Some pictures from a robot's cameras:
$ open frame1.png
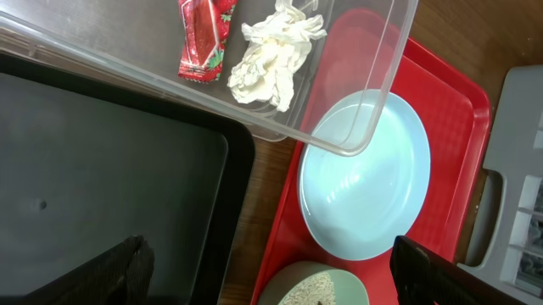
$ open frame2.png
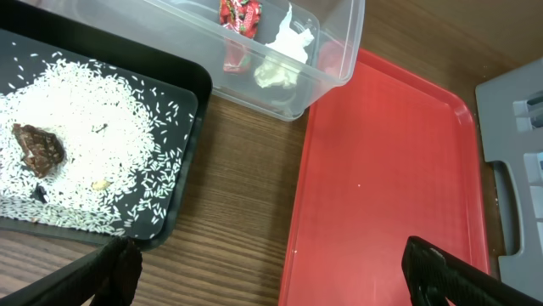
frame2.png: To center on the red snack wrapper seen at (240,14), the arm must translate left.
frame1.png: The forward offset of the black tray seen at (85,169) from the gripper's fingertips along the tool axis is 10 cm.
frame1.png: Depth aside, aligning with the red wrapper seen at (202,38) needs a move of 5 cm left and 6 cm up.
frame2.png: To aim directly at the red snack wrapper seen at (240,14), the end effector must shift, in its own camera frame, up.
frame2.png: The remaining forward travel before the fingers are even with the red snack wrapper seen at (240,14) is 33 cm.
